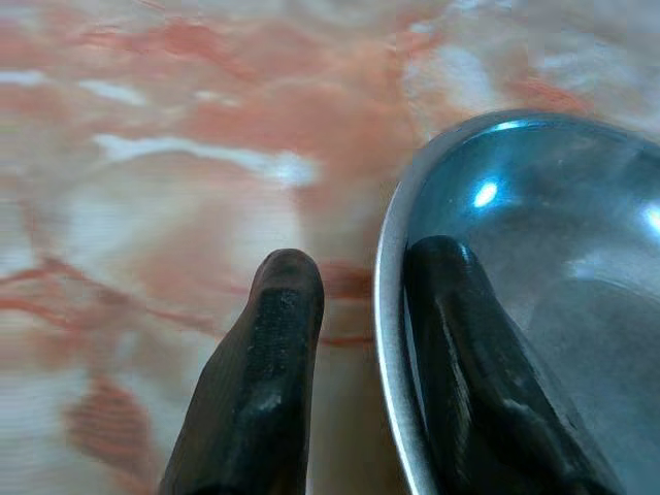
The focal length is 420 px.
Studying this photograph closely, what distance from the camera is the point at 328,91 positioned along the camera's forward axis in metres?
0.181

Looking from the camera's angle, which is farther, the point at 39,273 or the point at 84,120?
the point at 84,120

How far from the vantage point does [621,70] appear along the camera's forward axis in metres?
0.262

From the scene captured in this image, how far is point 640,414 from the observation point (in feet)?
0.390

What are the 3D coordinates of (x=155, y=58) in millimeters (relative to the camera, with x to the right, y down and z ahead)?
(-73, -76, 169)

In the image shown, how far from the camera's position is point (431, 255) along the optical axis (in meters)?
0.088

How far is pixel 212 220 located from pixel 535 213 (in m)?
0.113

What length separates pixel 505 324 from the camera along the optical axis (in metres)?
0.068

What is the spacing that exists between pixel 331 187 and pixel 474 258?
71 mm

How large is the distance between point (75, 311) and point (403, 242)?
0.085m

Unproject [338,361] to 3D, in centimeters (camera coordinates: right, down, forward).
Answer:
(0.1, 3.1, 11.3)

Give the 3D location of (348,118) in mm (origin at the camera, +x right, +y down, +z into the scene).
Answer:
(5, -53, 174)

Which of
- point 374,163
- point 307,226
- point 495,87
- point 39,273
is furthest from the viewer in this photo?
point 495,87

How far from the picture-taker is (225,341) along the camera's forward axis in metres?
0.071

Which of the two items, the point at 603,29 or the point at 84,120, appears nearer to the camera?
the point at 84,120

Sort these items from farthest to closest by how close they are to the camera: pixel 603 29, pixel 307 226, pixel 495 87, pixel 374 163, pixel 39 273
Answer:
pixel 603 29
pixel 495 87
pixel 374 163
pixel 307 226
pixel 39 273

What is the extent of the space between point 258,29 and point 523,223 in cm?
14.7

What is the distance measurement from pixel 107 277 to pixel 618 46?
0.335 m

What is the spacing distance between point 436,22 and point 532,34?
6.9 centimetres

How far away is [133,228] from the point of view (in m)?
0.123

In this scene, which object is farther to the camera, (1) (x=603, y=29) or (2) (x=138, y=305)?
(1) (x=603, y=29)

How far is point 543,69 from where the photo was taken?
0.238 metres

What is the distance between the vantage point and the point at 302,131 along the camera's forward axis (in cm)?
16.3
